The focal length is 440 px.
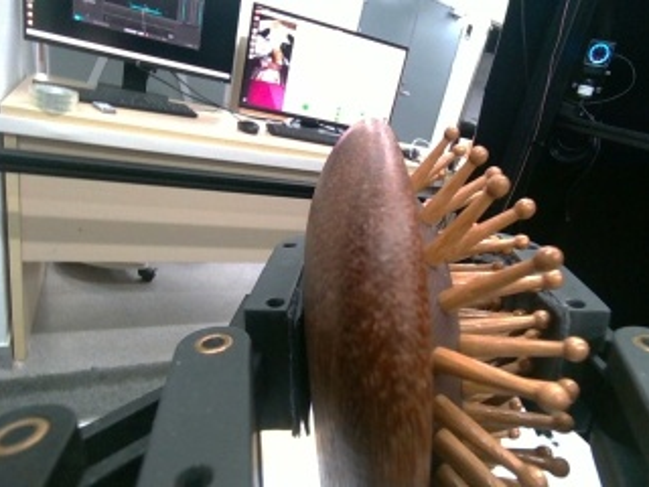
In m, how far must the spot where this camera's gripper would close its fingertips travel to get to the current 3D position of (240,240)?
1.43

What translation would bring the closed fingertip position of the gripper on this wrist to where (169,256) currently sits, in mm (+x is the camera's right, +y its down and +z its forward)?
(-509, 35, 1335)

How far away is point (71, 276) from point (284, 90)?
1135 millimetres

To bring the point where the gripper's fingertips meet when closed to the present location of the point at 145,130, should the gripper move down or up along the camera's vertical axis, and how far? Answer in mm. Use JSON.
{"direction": "up", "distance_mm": 316}

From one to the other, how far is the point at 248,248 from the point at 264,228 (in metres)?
0.09

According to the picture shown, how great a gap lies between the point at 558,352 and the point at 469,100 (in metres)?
5.36

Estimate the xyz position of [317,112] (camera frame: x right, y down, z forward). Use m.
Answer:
(-0.024, -0.513, 1.736)

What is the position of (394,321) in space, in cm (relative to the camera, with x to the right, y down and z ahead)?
(1.0, 1.1, 6.2)

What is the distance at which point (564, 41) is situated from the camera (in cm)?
118.4

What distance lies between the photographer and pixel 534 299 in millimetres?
87

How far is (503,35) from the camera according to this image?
121.3 cm

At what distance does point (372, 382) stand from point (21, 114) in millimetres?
1312

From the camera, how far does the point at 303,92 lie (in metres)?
1.69

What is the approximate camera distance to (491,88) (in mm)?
1280

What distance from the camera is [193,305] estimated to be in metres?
1.83

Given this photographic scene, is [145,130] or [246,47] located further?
[246,47]

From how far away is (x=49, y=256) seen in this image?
1.31 metres

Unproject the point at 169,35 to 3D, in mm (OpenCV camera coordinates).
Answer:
(-516, -698, 1519)

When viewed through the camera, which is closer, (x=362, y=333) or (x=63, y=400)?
(x=362, y=333)

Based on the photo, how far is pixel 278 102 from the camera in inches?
66.08

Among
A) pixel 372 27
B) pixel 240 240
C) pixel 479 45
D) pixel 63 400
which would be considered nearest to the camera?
pixel 63 400

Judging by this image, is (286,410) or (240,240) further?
(240,240)

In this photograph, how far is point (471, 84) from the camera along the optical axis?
4.83 m

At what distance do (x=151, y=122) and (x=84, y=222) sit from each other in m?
0.34

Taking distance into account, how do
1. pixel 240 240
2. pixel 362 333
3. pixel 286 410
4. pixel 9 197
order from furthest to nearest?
pixel 240 240 → pixel 9 197 → pixel 286 410 → pixel 362 333

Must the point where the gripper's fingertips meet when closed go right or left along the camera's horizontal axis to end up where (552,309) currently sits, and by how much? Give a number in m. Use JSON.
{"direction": "right", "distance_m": 0.025}

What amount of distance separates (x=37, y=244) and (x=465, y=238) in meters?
1.45
